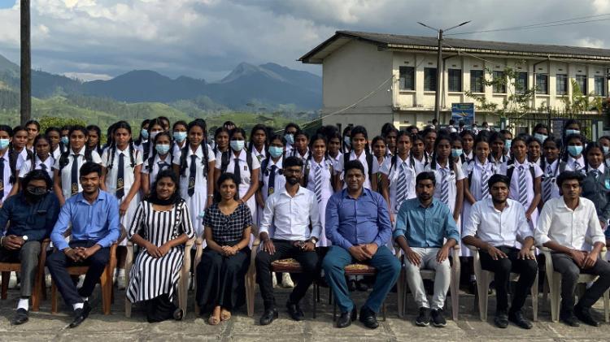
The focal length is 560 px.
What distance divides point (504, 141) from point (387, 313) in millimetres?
2792

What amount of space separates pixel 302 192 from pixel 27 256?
2721mm

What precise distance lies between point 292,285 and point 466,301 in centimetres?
193

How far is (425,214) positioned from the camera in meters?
5.58

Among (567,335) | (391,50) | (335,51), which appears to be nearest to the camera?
(567,335)

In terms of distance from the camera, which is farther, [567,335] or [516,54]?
[516,54]

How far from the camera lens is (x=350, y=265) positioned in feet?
17.6

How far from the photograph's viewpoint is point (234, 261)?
211 inches

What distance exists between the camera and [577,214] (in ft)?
18.1

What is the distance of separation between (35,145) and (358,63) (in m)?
25.2

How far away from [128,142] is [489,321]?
14.4 feet

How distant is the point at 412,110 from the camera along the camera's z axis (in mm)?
28297

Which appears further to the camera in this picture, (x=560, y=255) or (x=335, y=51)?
(x=335, y=51)

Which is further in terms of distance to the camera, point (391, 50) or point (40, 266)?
point (391, 50)

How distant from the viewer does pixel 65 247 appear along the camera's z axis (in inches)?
212

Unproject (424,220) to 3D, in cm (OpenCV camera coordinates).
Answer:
(118, 49, 557)

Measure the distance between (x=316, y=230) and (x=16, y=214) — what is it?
3028mm

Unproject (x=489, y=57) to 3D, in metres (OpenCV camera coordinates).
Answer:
(9.50, -5.87, 29.02)

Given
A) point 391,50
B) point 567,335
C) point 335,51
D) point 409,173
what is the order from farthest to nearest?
point 335,51
point 391,50
point 409,173
point 567,335

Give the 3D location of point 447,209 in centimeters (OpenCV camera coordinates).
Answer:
(142, 38, 559)

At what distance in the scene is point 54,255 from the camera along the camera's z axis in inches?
209

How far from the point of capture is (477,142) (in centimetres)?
665

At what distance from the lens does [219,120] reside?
4822cm
